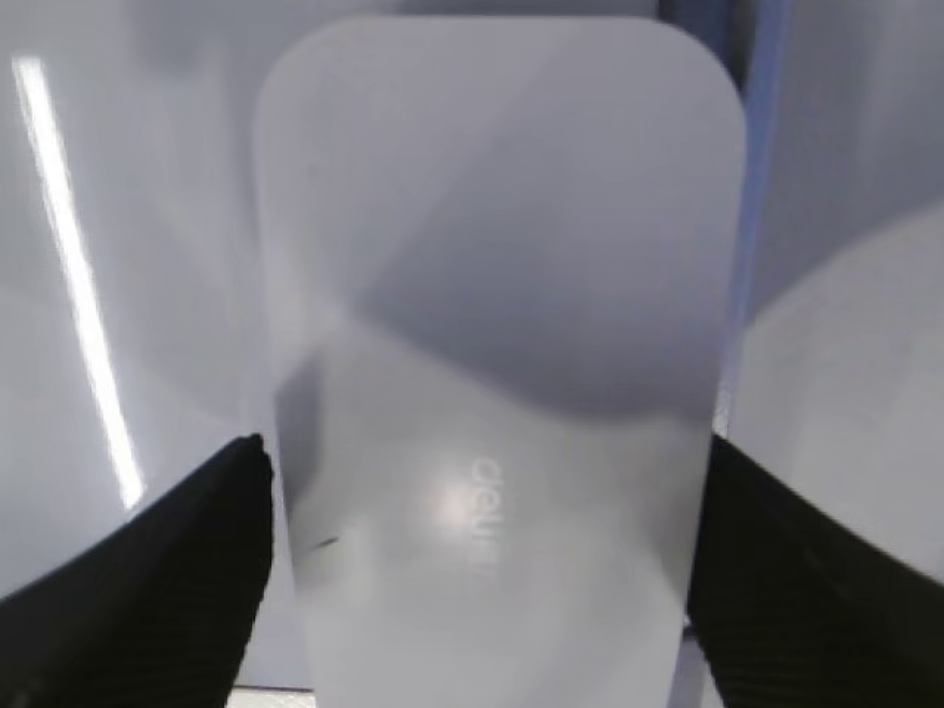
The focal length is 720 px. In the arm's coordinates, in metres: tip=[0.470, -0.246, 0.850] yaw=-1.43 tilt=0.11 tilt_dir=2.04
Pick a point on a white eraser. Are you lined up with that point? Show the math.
White eraser: at (494, 368)
Spot straight below the gripper: (468, 478)
Offset right in the image ≈ 0.005 m
Offset up in the image ≈ 0.029 m
Image right, in the arm's axes = (cos(yaw), sin(yaw)) = (cos(-1.43), sin(-1.43)) = (0.140, -0.990)
Image up, in the arm's axes = (-sin(yaw), cos(yaw)) = (0.990, 0.140)
Move = offset right · image right + offset up · image up = 0.005 · (0.140, -0.990) + 0.029 · (0.990, 0.140) = (0.029, -0.001) m
Goal = tip + move = (0.470, -0.246) + (0.029, -0.001) = (0.499, -0.247) m
Distance to move = √(0.029² + (-0.001)²) = 0.029 m
Lined up (within 0.02 m)? 0.029 ≥ 0.02, so no
